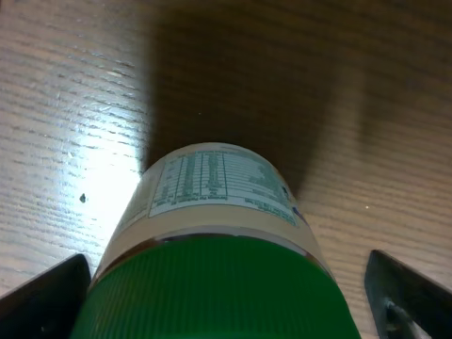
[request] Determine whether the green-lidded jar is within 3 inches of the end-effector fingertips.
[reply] Yes.
